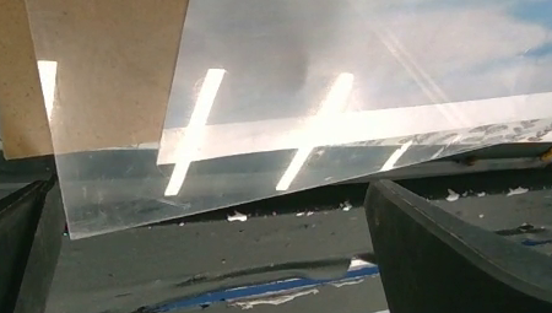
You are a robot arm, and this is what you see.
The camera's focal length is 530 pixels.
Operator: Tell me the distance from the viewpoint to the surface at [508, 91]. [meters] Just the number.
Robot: 0.195
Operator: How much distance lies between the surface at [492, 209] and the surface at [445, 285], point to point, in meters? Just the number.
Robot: 0.207
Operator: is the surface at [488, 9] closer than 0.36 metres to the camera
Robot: yes
